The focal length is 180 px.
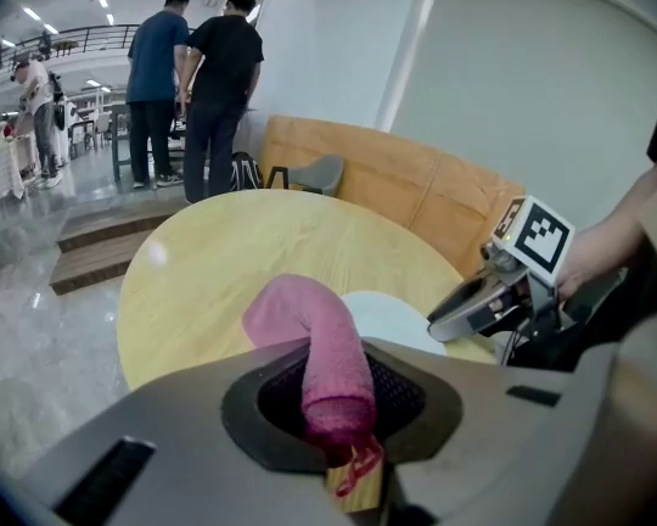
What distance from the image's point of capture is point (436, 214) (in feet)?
2.66

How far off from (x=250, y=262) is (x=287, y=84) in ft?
6.34

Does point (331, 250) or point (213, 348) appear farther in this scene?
point (331, 250)

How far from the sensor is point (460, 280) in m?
0.37

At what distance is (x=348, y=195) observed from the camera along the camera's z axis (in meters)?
1.12

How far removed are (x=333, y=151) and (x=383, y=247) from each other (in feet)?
3.34

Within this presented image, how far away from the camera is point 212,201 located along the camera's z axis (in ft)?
1.13

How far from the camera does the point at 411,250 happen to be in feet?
1.36

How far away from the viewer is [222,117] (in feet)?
3.04

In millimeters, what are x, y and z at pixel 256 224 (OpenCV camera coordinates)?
(-135, -69, 322)

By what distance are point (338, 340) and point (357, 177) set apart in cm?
113.1

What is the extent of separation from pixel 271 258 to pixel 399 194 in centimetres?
87.5

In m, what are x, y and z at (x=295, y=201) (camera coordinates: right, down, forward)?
(-0.086, -0.155, 0.444)

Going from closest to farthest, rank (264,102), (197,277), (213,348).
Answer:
(213,348) → (197,277) → (264,102)

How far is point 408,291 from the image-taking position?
28.9 cm

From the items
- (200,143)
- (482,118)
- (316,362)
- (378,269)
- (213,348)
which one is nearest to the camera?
(316,362)

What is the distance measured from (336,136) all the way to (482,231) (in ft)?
3.39

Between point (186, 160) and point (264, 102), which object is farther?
point (264, 102)

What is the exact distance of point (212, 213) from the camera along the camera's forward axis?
0.31 m

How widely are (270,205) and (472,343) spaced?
1.530 ft

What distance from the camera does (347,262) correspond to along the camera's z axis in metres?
0.31

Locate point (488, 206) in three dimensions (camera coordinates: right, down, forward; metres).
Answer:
(0.719, -0.239, 0.636)

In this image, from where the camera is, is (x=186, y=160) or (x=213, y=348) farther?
(x=186, y=160)
